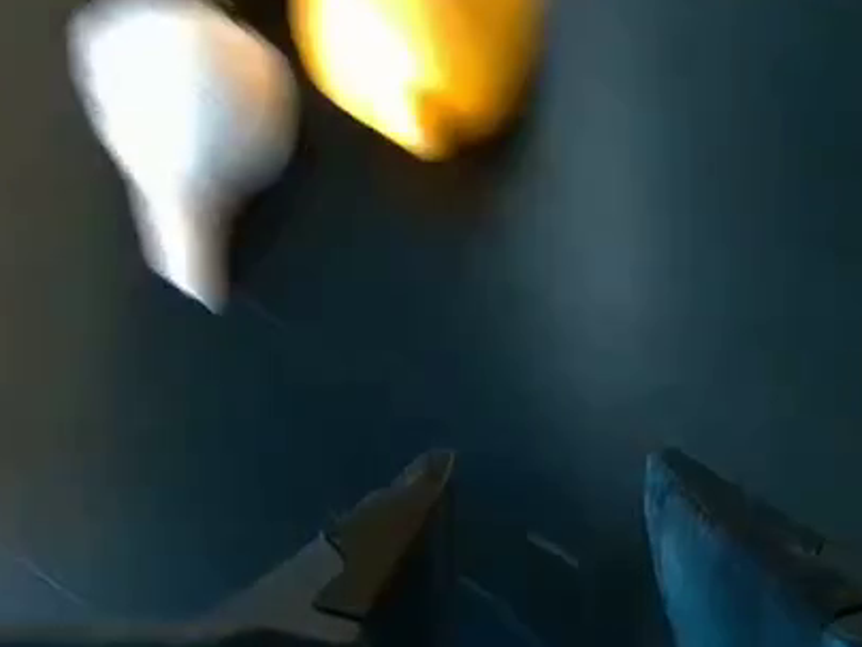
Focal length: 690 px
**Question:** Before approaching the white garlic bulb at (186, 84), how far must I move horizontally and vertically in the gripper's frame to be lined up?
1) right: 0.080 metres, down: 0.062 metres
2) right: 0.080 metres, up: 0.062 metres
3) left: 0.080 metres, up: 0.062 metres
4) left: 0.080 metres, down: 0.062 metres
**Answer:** 3

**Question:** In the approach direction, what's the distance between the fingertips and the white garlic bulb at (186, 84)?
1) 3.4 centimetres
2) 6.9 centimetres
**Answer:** 2

